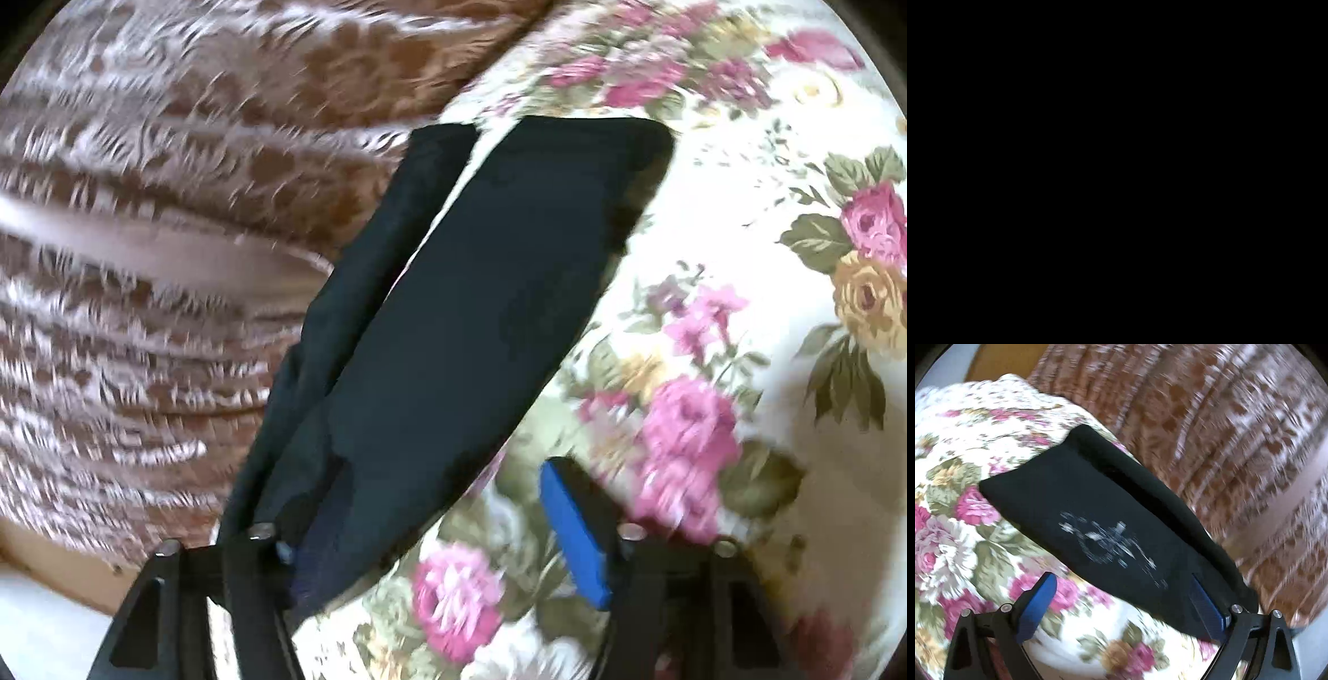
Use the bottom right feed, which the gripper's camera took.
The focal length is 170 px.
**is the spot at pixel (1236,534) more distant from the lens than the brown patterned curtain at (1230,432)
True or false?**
True.

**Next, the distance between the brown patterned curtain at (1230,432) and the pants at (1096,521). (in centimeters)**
They're about 45.3 cm apart.

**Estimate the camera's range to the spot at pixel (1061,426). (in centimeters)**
It's about 34.6 cm away.

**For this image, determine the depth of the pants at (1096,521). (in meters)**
The depth is 0.197 m.

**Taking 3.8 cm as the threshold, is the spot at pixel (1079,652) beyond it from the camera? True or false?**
True.

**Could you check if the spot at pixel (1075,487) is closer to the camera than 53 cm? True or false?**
True.

